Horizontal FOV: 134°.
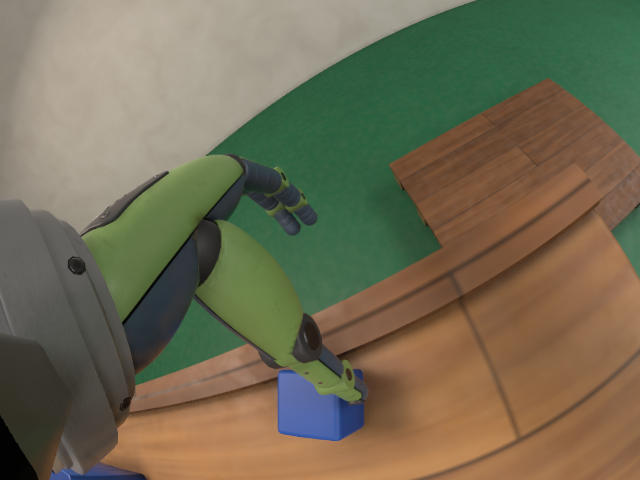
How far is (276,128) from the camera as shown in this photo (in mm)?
2102

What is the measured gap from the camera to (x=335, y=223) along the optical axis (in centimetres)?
142.4

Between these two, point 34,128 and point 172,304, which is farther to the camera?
point 34,128

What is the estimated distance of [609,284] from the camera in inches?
4.90

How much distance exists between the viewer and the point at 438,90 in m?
1.462

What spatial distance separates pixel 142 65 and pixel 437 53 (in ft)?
7.756

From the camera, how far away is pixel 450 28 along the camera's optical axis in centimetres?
168.4

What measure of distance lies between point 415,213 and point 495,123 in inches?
23.48

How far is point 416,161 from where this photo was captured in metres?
1.147

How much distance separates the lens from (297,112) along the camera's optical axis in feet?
6.763

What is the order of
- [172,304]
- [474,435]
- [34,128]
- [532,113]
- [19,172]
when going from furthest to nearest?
[19,172] → [34,128] → [532,113] → [474,435] → [172,304]

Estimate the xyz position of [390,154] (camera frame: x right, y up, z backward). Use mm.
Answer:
(390, 473, -1437)

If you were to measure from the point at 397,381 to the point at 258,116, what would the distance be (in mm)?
2598

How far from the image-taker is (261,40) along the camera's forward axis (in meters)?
1.821

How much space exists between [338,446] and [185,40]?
2.517 metres

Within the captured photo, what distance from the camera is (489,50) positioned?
139.4 centimetres

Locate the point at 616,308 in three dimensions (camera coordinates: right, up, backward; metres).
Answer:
(0.225, -0.052, -0.115)

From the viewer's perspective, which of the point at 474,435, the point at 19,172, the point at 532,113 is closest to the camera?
the point at 474,435

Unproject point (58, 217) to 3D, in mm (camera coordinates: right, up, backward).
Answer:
(-3289, 283, -2331)

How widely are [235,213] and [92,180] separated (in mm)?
1967

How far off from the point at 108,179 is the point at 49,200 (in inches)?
38.00

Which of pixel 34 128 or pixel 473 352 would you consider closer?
pixel 473 352
